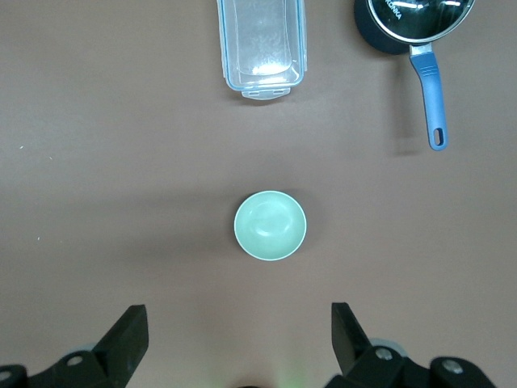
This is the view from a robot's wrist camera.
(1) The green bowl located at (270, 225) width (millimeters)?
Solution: Probably around 137 millimeters.
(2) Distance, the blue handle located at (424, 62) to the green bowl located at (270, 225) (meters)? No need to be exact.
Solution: About 0.39 meters apart.
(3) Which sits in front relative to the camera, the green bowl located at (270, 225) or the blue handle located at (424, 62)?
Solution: Pretty sure it's the blue handle.
